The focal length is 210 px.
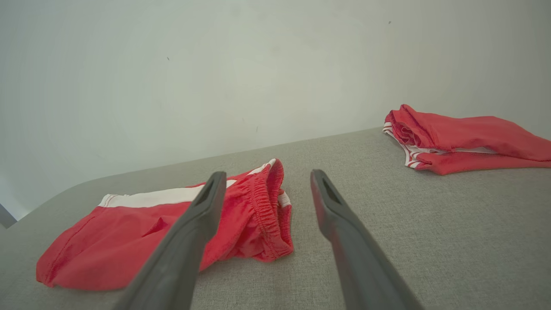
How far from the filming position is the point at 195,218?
80mm

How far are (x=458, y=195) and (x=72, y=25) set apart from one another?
0.95 metres

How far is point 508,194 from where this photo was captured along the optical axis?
0.733 ft

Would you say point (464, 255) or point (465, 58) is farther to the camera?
point (465, 58)

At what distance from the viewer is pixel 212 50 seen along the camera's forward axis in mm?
550

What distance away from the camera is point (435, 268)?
0.18 metres

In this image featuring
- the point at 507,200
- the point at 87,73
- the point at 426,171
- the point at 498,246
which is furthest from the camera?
the point at 87,73

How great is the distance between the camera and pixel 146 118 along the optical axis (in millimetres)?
656

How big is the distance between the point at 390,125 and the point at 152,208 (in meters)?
0.44

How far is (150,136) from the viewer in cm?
68.3

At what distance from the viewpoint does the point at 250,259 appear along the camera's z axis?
0.725 feet

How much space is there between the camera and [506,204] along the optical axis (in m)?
0.21

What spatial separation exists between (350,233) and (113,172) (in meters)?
0.93

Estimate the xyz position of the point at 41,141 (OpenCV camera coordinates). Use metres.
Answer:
(-0.864, -0.114, 0.737)

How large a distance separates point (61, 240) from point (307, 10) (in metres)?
0.64

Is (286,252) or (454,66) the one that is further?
(454,66)

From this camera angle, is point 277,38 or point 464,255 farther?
point 277,38

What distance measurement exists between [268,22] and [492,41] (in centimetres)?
55.3

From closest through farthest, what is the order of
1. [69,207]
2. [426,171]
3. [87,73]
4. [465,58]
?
[426,171] < [69,207] < [465,58] < [87,73]

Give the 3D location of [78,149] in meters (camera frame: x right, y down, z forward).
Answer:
(-0.713, -0.081, 0.737)

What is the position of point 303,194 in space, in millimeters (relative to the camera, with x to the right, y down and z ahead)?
(39, 31, 291)

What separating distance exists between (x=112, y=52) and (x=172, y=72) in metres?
0.18

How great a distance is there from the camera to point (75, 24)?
54.9 cm
